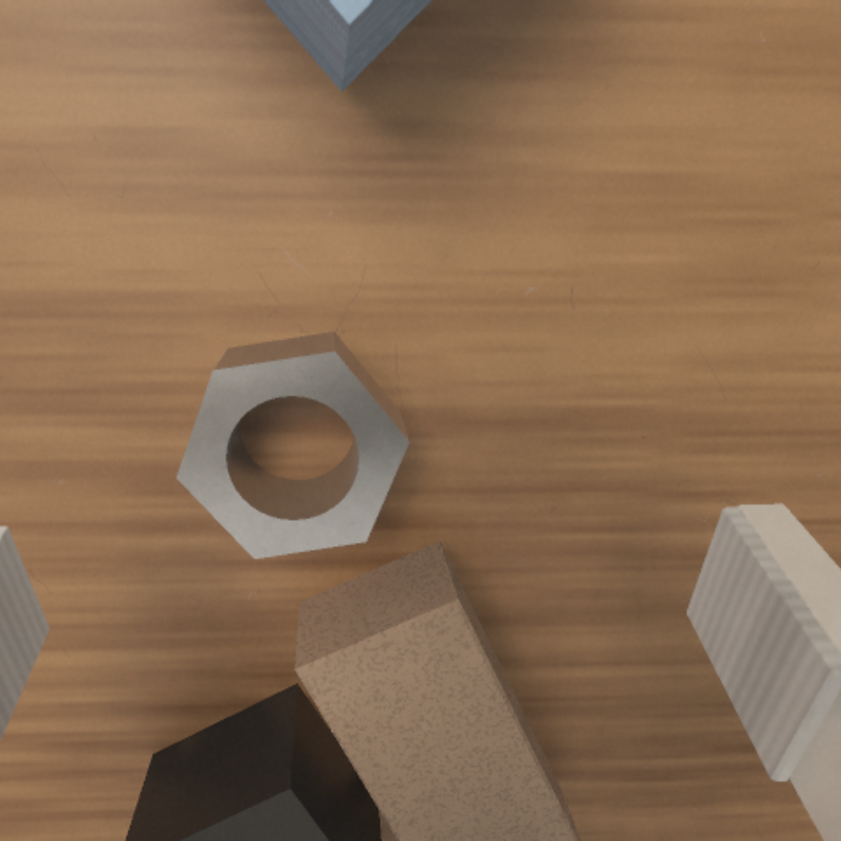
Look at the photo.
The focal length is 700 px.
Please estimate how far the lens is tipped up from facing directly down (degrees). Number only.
19
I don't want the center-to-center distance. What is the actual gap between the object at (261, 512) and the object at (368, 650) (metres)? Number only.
0.017
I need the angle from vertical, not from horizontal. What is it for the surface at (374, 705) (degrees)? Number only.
90
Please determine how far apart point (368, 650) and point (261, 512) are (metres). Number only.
0.035
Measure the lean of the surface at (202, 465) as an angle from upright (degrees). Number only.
90
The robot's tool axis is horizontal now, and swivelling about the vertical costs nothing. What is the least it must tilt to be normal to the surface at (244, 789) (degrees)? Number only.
0
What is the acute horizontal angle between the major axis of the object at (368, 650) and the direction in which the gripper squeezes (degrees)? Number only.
66
